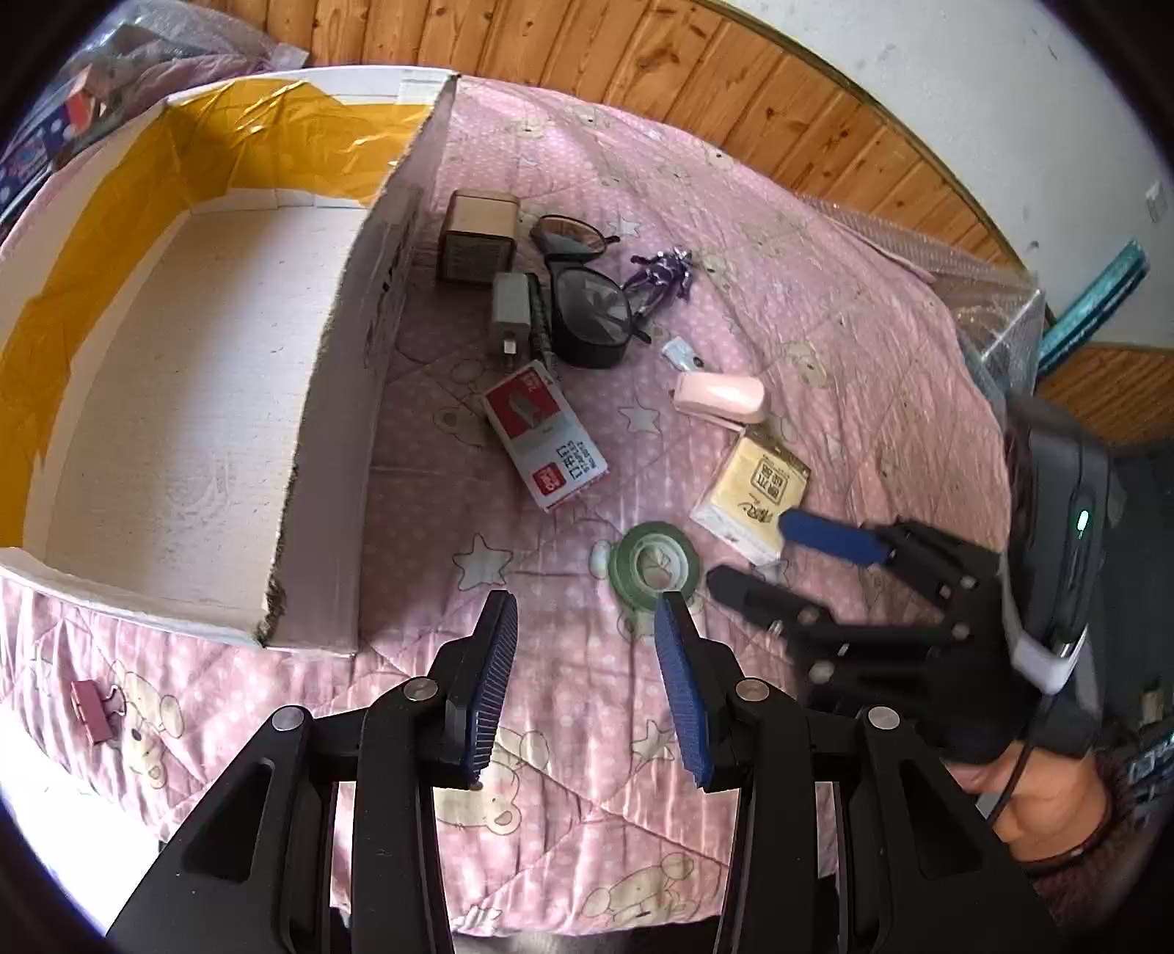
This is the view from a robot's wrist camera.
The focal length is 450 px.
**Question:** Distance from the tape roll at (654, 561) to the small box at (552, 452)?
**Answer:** 79 millimetres.

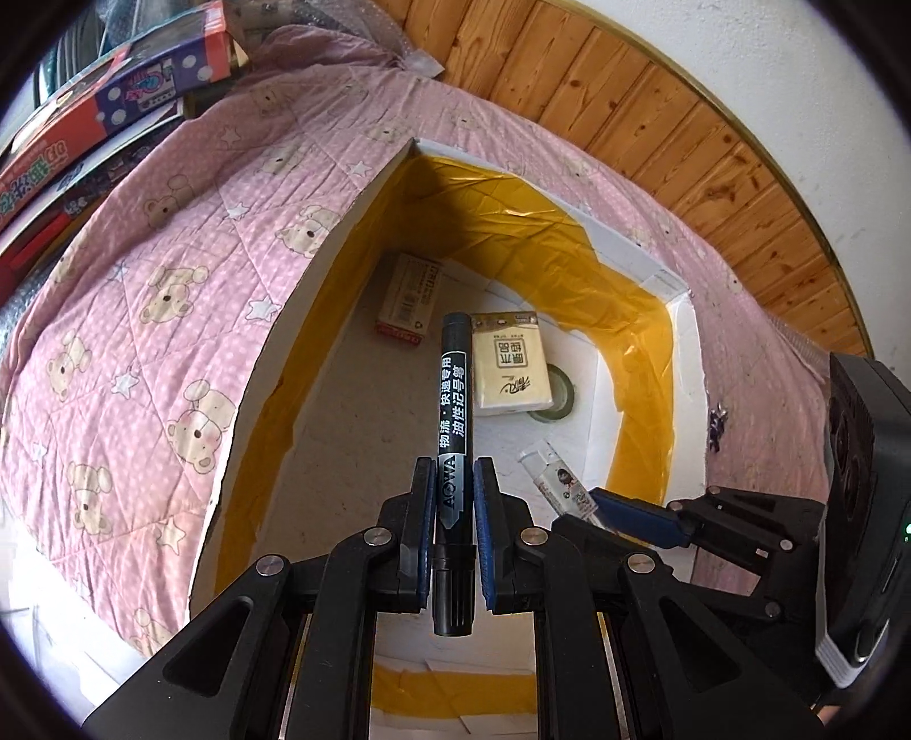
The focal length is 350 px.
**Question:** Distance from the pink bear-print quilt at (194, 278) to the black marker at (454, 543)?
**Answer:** 279 millimetres.

